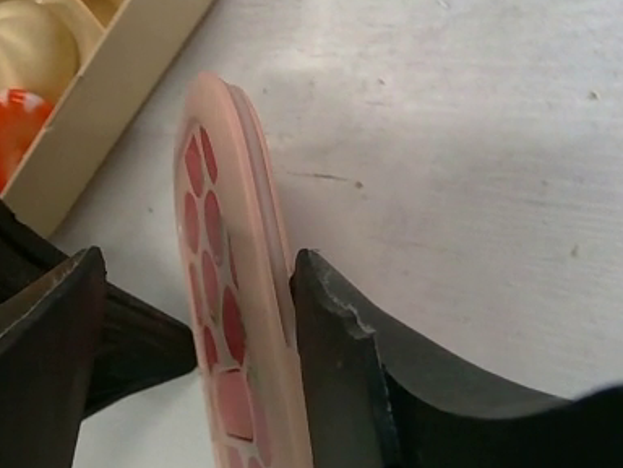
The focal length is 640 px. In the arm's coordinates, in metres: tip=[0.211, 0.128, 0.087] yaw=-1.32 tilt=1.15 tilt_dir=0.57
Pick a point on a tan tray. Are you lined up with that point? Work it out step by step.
Tan tray: pixel (132, 33)
Where the gripper would land if lowered straight down: (233, 269)
Offset right in the image ≈ -0.061 m
Offset up in the image ≈ 0.087 m
Image right, in the arm's axes = (cos(yaw), sin(yaw)) = (cos(-1.32), sin(-1.32)) = (0.248, -0.969)
Image up, in the arm's axes = (-sin(yaw), cos(yaw)) = (0.969, 0.248)
Move = offset right × image right + offset up × image up = -0.061 × (0.248, -0.969) + 0.087 × (0.969, 0.248) = (0.069, 0.081) m
Goal = tip + move = (0.211, 0.128) + (0.069, 0.081) = (0.280, 0.209) m
Length of the move = √(0.069² + 0.081²) = 0.106 m
Lined up (within 0.02 m)? 0.106 ≥ 0.02, so no
